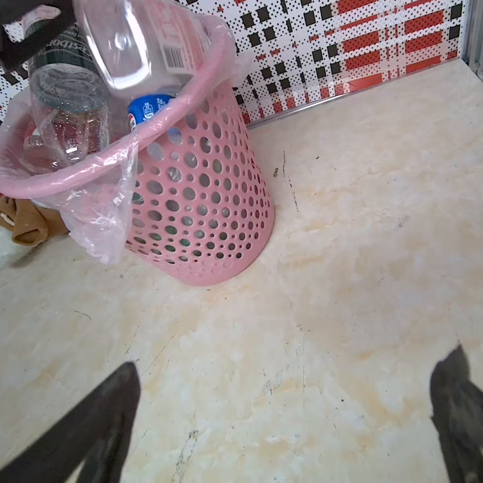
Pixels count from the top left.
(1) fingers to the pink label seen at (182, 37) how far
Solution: 27.1 centimeters
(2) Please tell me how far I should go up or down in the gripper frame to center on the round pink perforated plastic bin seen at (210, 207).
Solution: 5.3 centimeters down
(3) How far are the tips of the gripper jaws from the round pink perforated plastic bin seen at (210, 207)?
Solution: 25.1 centimeters
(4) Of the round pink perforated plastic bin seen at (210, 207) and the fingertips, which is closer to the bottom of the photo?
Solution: the fingertips
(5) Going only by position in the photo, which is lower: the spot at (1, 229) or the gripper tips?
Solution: the gripper tips
